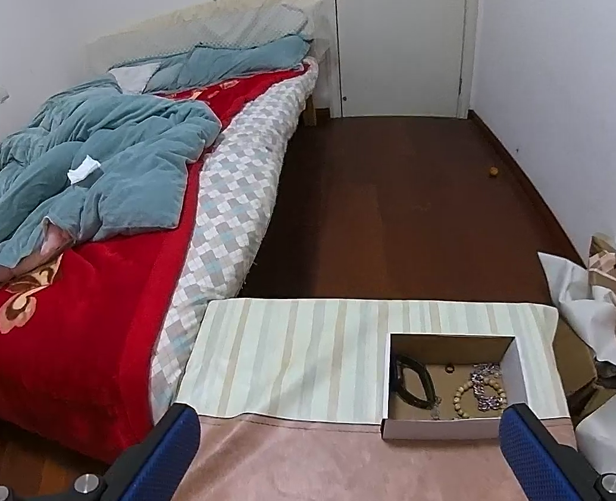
### Need the camera-distance difference: point [421, 90] minus the bed at pixel [65, 229]. Answer in a sentence.
Along the optical axis, point [421, 90] lies beyond the bed at pixel [65, 229] by 148.7 centimeters.

### Looking at this photo, would you say the closed door at pixel [399, 2] is nearer to the camera than point [441, 478]?
no

### Which is farther from the spot the photo was taken from, the small white cardboard box at pixel [450, 430] or point [565, 92]? Answer in a sentence.
Of the pair the small white cardboard box at pixel [450, 430] and point [565, 92], the one farther out is point [565, 92].

